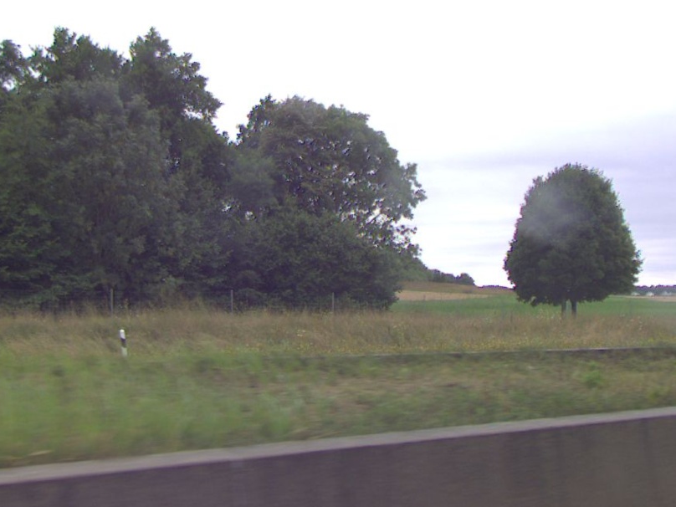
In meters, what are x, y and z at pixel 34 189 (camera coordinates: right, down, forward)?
(-13.91, -2.85, 36.40)

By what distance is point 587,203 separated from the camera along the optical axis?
2010 inches

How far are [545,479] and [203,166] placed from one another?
47048 mm

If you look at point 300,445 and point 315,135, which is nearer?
point 300,445

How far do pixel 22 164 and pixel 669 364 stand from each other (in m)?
32.8

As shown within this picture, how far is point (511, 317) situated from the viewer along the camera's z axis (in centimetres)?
4018

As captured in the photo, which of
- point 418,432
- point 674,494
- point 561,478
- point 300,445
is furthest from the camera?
point 674,494

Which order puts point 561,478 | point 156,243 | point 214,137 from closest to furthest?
point 561,478 → point 156,243 → point 214,137

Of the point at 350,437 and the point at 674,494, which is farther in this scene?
the point at 674,494

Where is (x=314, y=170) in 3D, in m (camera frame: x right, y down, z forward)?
(-1.55, -4.96, 51.65)

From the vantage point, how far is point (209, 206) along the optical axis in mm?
44454

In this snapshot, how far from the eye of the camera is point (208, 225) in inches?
1722

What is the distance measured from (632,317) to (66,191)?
96.0 ft

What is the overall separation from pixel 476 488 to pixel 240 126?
56626mm

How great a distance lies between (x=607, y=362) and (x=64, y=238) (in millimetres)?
32437

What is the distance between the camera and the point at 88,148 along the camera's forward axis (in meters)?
35.8

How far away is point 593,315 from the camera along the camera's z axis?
4362cm

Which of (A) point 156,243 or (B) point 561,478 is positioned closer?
(B) point 561,478

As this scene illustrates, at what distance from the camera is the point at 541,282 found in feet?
174

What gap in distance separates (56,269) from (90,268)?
1643mm

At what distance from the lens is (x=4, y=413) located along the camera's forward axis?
10.6 ft

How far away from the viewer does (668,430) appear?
4627mm

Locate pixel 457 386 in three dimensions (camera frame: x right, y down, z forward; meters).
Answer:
(0.68, 0.75, 4.95)
